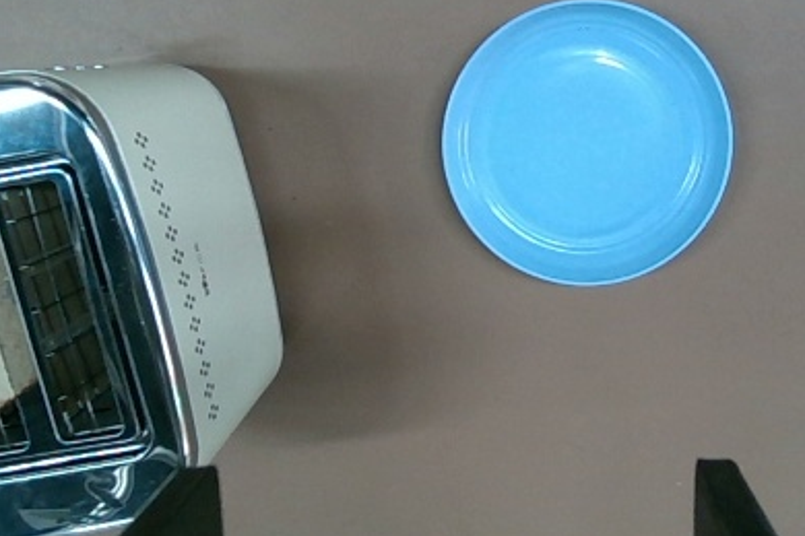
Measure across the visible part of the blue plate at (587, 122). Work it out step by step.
Actual span: about 20.0 cm
Edges: (442, 141), (731, 141)
Apparent span = 731 - 442 = 289 px
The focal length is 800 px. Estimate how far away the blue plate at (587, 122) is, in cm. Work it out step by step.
Distance from the camera = focal length * actual span / apparent span = 800 * 20.0 / 289 = 55.4 cm
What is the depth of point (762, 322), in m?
0.596
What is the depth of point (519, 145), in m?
0.566
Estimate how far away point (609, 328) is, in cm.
59.8
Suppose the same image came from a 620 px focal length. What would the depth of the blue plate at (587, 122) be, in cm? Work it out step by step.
Distance from the camera = focal length * actual span / apparent span = 620 * 20.0 / 289 = 42.9 cm
